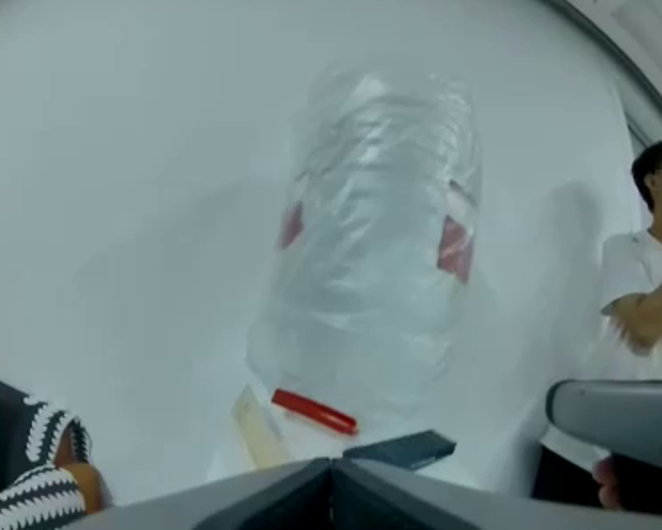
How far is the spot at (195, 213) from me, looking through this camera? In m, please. Close to 0.273 m.
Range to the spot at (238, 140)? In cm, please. Maybe 29.4 cm.
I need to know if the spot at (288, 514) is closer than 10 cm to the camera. Yes
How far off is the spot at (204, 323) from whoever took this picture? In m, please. It's about 0.253 m away.
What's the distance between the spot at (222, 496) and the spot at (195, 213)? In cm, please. Around 27.2 cm, point to point.
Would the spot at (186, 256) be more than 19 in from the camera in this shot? No
